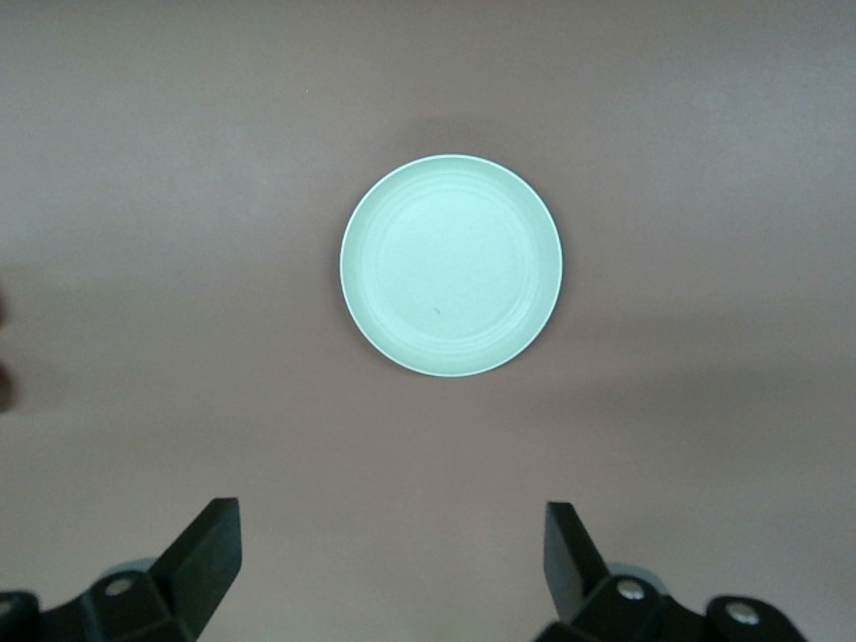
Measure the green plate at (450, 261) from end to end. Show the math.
Real size: about 22.7 cm
Endpoints: (450, 155), (450, 376)
Size in the image = 376 - 155 = 221 px
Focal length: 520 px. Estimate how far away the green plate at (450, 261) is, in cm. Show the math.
Depth = focal length * real size / size in the image = 520 * 22.7 / 221 = 53.4 cm
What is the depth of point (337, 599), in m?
0.62
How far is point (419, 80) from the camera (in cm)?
51.9
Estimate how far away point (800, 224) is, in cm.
52.7
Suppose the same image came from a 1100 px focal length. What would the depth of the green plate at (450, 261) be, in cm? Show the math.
Depth = focal length * real size / size in the image = 1100 * 22.7 / 221 = 113.0 cm
